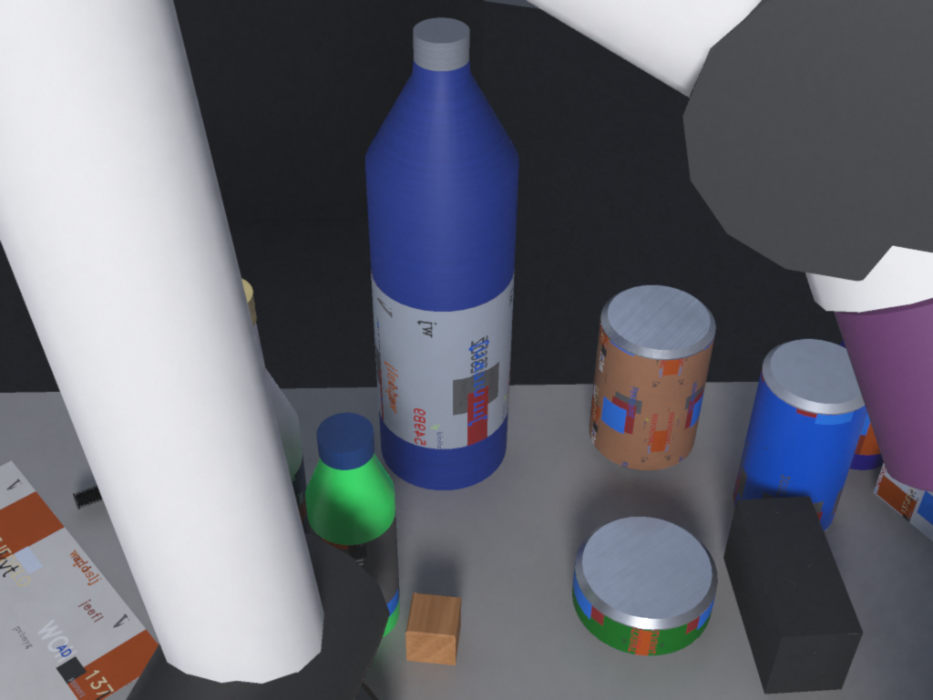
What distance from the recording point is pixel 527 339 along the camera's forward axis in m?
2.098

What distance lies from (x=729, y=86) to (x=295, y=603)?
0.958ft

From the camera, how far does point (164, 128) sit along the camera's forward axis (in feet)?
1.186

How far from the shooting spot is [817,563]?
685mm

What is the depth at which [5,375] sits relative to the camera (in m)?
2.015

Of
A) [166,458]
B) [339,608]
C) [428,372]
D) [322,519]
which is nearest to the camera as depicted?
[166,458]

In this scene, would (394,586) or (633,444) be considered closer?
(394,586)

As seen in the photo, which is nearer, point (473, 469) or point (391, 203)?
point (391, 203)

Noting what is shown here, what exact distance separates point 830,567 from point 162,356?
439mm

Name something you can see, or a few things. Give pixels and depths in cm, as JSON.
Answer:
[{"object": "can", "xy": [803, 427], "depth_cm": 69.9}]

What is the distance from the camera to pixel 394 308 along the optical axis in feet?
2.326

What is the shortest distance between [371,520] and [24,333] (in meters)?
1.638

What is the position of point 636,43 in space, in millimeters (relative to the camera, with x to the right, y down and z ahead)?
(48, -87, 337)

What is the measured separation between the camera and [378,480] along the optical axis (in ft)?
2.095

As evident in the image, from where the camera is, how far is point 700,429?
33.28 inches

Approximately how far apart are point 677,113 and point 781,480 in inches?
81.92

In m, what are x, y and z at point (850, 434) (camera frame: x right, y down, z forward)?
(0.228, 0.050, 0.707)

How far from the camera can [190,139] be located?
37.4 cm
